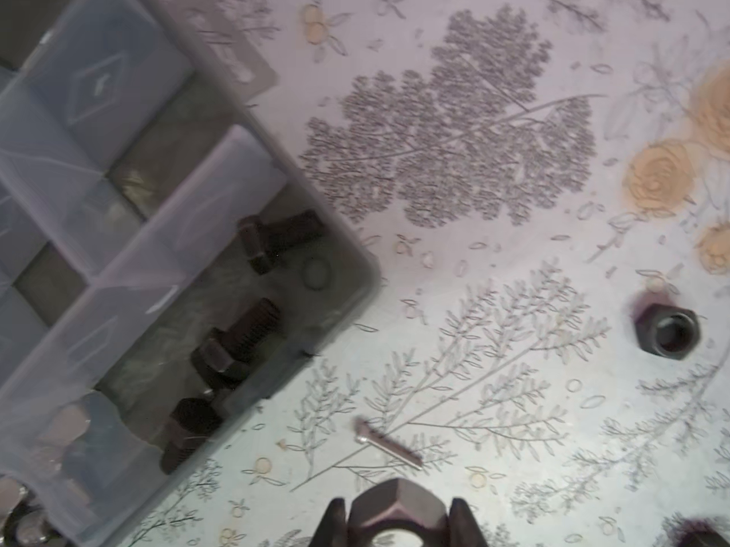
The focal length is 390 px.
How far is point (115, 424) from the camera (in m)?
0.193
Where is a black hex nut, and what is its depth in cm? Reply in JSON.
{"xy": [669, 329], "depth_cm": 16.6}
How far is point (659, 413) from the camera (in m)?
0.174
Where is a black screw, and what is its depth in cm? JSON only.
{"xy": [268, 241], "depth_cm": 16.7}
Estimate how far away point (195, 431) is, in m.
0.173
